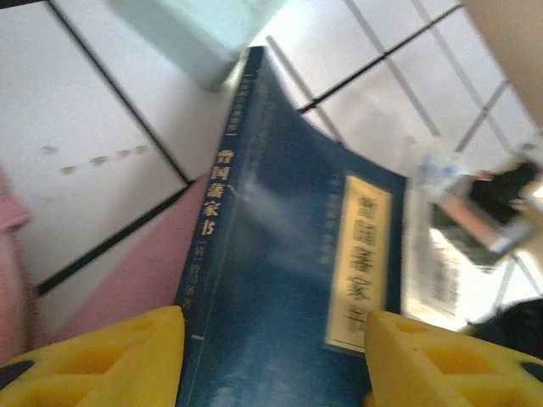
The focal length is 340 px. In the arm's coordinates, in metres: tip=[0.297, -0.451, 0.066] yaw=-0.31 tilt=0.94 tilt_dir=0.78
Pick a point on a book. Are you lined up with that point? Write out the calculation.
Book: at (294, 252)
Going straight down, the gripper lands at: (222, 326)
Offset right in the picture ≈ 0.036 m
Offset up in the picture ≈ 0.032 m
Picture right, in the arm's axes = (cos(yaw), sin(yaw)) = (cos(-0.31), sin(-0.31)) = (0.952, -0.305)
Picture up, in the arm's axes = (-sin(yaw), cos(yaw)) = (0.305, 0.952)
Move = offset right × picture right + offset up × picture up = 0.036 × (0.952, -0.305) + 0.032 × (0.305, 0.952) = (0.044, 0.019) m
New position = tip + move = (0.297, -0.451) + (0.044, 0.019) = (0.341, -0.432) m
Distance to move = √(0.044² + 0.019²) = 0.048 m
Lined up (within 0.02 m)? 0.048 ≥ 0.02, so no
